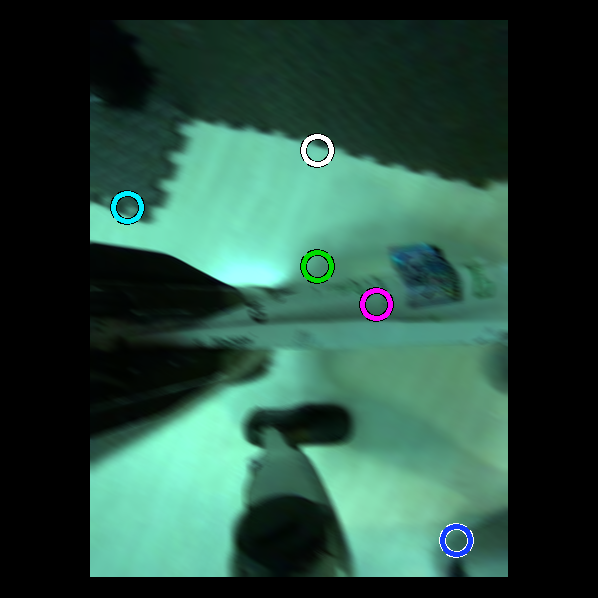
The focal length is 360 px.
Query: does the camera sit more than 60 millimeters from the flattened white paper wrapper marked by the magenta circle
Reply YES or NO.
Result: YES
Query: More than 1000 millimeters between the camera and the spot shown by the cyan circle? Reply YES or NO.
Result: NO
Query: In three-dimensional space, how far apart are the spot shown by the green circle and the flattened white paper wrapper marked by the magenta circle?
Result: 564 millimeters
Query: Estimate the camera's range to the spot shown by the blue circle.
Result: 620 millimeters
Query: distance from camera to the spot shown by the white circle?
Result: 643 millimeters
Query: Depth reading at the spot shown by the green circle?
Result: 655 millimeters
